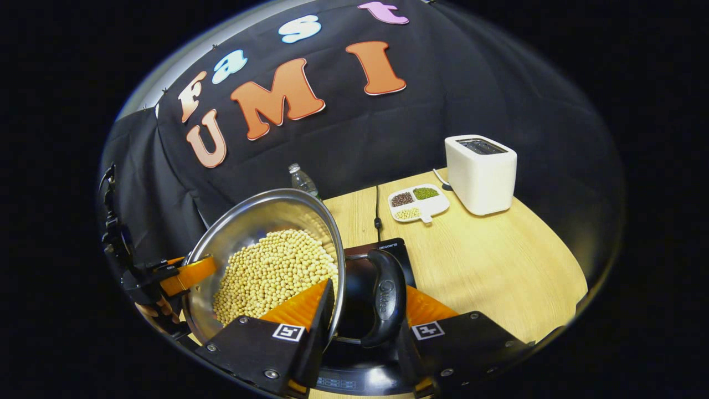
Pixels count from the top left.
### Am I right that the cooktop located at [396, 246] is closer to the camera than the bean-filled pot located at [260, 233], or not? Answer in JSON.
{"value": false}

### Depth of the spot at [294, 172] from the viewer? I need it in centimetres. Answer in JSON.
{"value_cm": 43.2}

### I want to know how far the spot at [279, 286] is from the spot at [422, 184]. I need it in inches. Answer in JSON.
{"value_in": 17.7}

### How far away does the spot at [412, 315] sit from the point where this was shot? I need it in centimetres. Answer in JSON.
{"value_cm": 8.5}

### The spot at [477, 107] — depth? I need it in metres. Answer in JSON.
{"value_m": 0.421}

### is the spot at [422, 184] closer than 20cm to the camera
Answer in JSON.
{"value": false}

